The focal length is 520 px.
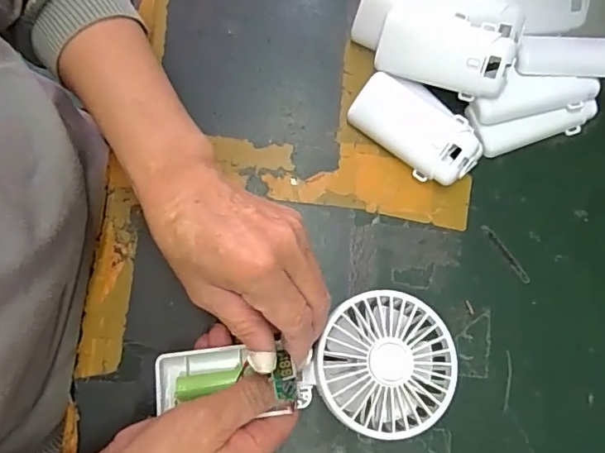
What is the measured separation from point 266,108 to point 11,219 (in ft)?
0.660

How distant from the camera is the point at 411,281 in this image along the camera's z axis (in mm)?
372

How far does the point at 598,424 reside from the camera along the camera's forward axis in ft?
1.157

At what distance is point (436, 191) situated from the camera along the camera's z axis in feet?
1.265

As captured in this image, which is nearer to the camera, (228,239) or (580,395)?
(228,239)

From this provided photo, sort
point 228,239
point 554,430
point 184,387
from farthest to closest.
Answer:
point 554,430 → point 184,387 → point 228,239

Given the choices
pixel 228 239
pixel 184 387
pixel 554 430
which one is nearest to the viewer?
pixel 228 239

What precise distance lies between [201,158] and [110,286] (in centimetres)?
13.2

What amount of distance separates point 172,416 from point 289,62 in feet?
0.889

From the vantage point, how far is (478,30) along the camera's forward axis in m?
0.361

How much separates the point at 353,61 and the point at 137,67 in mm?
177

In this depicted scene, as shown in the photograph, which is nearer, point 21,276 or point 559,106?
point 21,276

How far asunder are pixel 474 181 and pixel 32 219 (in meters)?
0.299

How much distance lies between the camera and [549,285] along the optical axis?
1.228 feet

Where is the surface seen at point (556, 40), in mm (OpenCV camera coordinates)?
(195, -143, 396)

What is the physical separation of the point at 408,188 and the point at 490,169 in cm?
6.5

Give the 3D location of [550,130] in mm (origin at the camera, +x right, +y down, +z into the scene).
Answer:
(188, -73, 390)

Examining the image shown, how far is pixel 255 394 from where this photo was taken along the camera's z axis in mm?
302

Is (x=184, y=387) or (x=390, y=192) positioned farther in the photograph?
(x=390, y=192)

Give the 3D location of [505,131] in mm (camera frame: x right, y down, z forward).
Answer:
(151, -71, 384)

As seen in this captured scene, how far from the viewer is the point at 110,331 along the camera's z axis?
360mm

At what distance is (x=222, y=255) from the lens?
26.3cm

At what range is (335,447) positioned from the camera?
34.7cm
